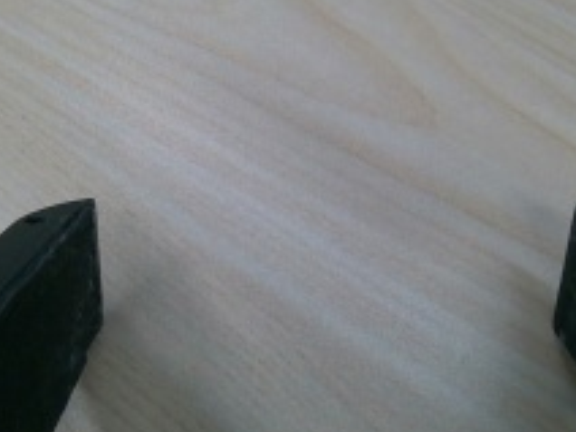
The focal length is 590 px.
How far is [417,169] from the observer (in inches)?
4.63

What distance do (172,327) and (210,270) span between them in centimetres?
1.2

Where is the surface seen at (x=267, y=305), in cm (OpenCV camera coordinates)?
(-0.4, 1.6, 10.4)

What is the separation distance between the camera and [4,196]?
0.368 ft

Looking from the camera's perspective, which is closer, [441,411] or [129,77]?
[441,411]

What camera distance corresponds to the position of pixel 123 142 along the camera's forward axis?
0.389 feet

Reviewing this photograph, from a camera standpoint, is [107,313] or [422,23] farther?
[422,23]

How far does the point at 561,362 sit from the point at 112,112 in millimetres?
97

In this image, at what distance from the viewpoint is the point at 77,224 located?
0.077m

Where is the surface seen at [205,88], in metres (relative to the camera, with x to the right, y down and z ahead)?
(-0.018, -0.027, 0.125)

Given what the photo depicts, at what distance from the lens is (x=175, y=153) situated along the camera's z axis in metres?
0.118

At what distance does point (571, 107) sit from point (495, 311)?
0.167 feet

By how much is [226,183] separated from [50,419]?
0.057 m

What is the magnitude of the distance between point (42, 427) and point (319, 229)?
0.193 ft

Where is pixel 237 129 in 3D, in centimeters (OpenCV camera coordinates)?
(-1.0, -1.8, 12.1)

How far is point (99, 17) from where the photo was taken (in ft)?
0.439

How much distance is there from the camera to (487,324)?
0.104 metres

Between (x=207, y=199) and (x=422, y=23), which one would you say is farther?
(x=422, y=23)

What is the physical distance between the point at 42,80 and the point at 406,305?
0.292ft

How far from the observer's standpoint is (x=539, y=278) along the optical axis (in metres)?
0.108

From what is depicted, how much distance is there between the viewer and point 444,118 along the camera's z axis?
4.87 inches
